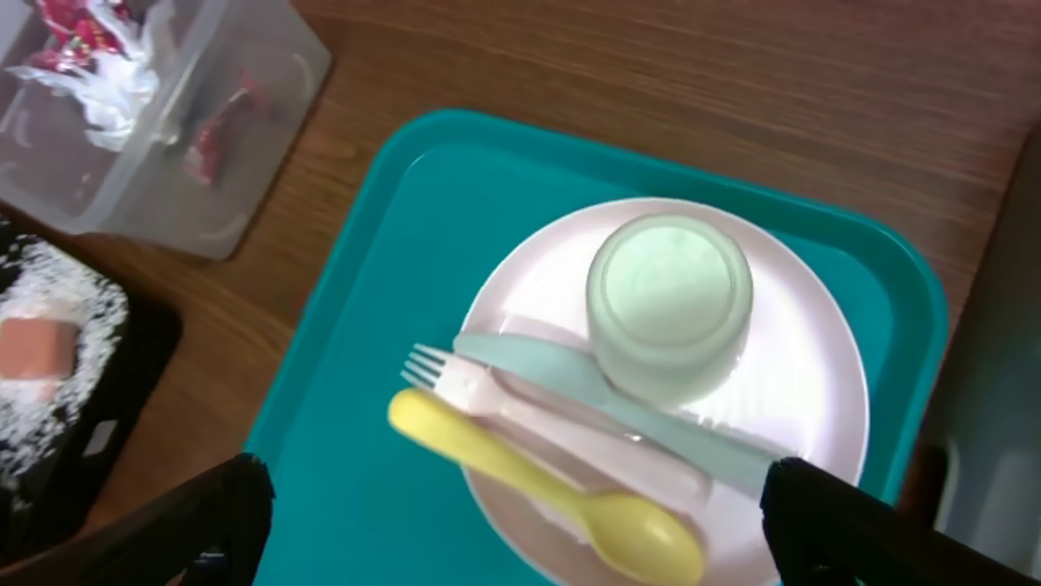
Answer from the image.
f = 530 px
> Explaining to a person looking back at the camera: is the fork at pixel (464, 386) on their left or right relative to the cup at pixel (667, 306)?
right
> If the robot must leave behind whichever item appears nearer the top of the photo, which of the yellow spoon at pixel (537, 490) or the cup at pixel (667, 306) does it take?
the yellow spoon
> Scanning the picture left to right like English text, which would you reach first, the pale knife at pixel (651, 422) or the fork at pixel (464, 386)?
the fork
